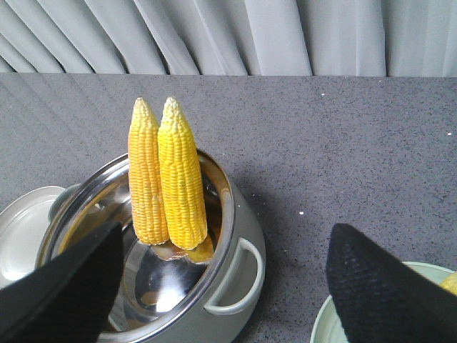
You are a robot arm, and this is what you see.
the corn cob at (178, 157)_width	1.7 inches.
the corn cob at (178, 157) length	6.9 inches.
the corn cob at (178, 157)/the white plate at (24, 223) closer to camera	The corn cob.
